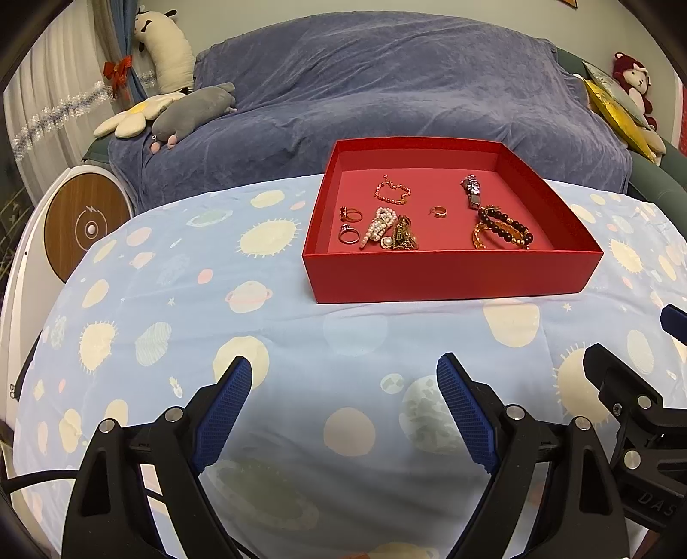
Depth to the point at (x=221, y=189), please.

82.6 cm

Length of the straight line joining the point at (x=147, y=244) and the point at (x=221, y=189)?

61.7 cm

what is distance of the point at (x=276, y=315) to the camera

20.0 cm

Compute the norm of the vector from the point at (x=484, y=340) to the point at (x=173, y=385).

23.1 cm

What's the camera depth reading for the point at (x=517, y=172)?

26.5 cm

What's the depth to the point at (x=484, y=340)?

16.4 cm

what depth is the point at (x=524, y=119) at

62.1 cm

